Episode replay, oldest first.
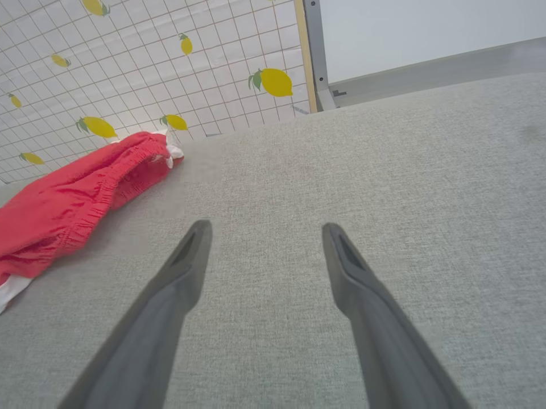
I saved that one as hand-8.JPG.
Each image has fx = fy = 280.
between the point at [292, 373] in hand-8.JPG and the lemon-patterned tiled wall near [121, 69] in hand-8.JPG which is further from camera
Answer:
Comparing the lemon-patterned tiled wall near [121, 69] in hand-8.JPG and the point at [292, 373] in hand-8.JPG, the more distant object is the lemon-patterned tiled wall near [121, 69] in hand-8.JPG.
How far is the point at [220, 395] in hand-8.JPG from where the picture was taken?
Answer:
Relative to the camera, the point at [220, 395] in hand-8.JPG sits at a depth of 15.4 cm.
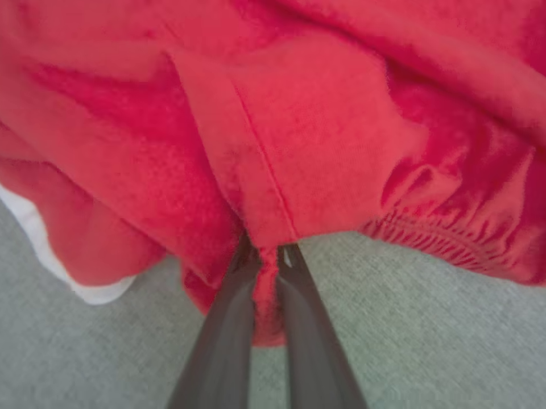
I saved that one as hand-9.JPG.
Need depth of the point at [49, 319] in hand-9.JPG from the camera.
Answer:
The z-distance from the camera to the point at [49, 319] in hand-9.JPG is 9.8 cm.
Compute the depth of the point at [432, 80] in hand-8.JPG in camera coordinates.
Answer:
The z-distance from the camera to the point at [432, 80] in hand-8.JPG is 97.2 cm.
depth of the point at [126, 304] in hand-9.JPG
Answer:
In camera coordinates, the point at [126, 304] in hand-9.JPG has a depth of 10.1 cm.
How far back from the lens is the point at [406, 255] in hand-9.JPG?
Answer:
In camera coordinates, the point at [406, 255] in hand-9.JPG has a depth of 11.2 cm.
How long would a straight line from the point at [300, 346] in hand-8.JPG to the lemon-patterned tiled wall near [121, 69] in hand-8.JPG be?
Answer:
The estimated distance from the lemon-patterned tiled wall near [121, 69] in hand-8.JPG to the point at [300, 346] in hand-8.JPG is 86.8 cm.
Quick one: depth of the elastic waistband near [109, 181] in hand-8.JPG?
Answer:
The depth of the elastic waistband near [109, 181] in hand-8.JPG is 25.5 cm.
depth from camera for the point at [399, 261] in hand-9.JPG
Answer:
From where the picture was taken, the point at [399, 261] in hand-9.JPG is about 11.1 cm away.
